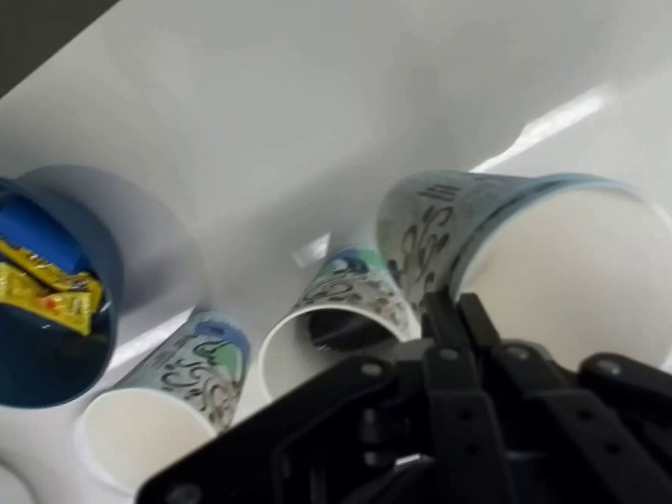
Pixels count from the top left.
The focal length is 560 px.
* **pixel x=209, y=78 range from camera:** 36 centimetres
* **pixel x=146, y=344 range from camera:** 46 centimetres
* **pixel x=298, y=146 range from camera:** 37 centimetres
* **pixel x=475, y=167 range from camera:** 35 centimetres
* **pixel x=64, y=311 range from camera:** 43 centimetres
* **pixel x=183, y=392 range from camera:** 33 centimetres
